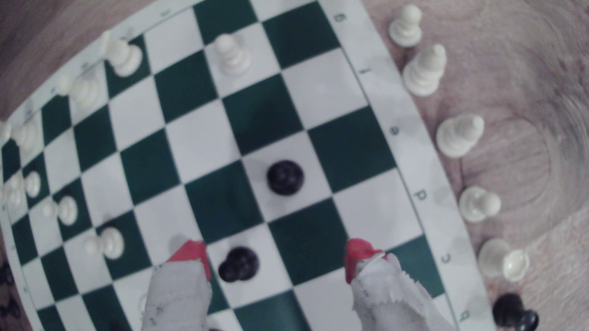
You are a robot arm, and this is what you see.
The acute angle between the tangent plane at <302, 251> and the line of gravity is 90°.
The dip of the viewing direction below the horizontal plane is 79°.
